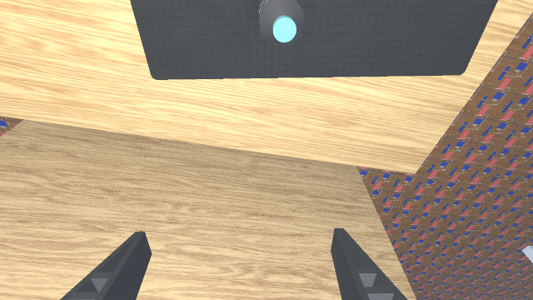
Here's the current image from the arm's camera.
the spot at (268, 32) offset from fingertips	Right by 1.8 cm / up by 4.5 cm / forward by 32.1 cm.
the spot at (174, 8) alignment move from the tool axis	Left by 13.5 cm / up by 7.0 cm.
